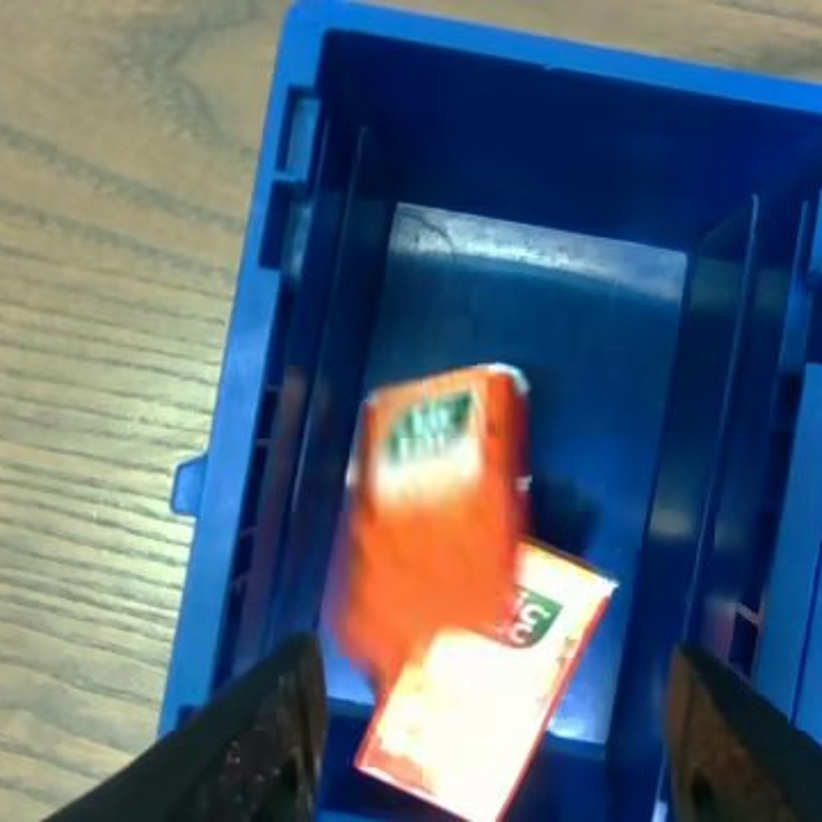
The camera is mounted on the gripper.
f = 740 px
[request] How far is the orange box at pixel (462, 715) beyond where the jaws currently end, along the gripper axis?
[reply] The orange box at pixel (462, 715): 46 mm.
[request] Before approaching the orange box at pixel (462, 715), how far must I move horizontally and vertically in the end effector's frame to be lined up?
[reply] Shift 7 mm to the left and 59 mm down.
